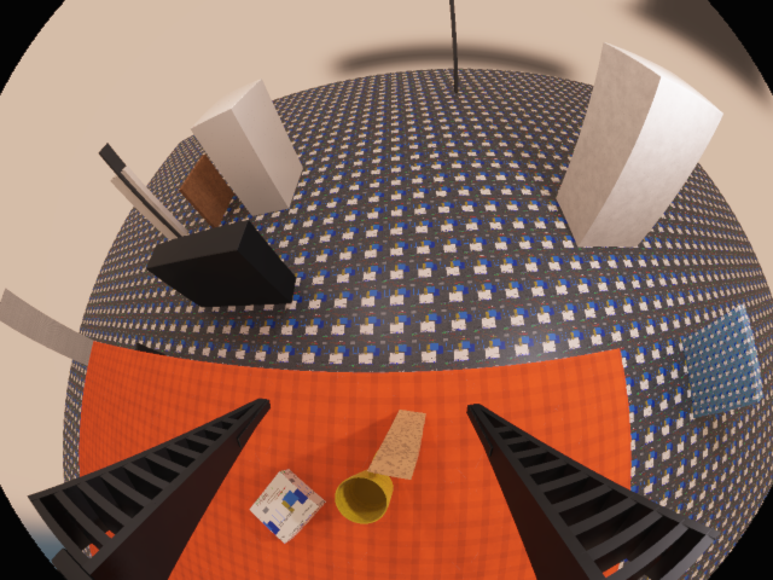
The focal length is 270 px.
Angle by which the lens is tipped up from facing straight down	29°
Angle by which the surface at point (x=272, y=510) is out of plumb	90°
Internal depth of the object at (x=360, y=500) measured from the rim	79 mm
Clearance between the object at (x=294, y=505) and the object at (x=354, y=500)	54 mm
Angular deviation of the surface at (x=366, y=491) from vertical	90°
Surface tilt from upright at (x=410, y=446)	22°
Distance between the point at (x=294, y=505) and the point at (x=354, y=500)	103 mm
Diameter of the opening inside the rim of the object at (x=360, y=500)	69 mm
